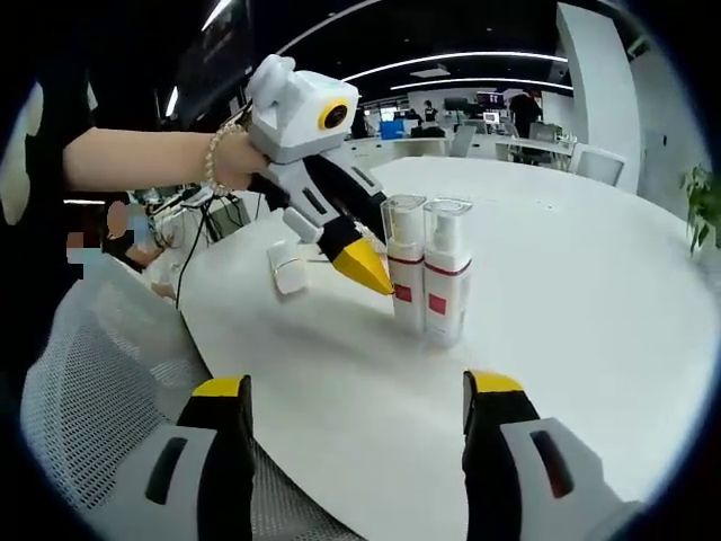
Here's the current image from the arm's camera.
1. How far does the surface at [337, 375] lie from the point of view of this shot?
A. 38.1cm
B. 19.1cm
C. 76.2cm
B.
2. Give me the range from the camera to the surface at [540, 343].
A. 7.7cm
B. 16.3cm
B.
3. Is the surface at [468, 228] more than 22cm from where the picture was taken?
A. No
B. Yes
B.
4. What's the spatial distance between the surface at [394, 124] and the surface at [468, 228]?
A. 58.7cm
B. 126.6cm
C. 272.9cm
C.
5. which one is more distant the surface at [260, 340] or the surface at [309, 126]
A. the surface at [309, 126]
B. the surface at [260, 340]
B.
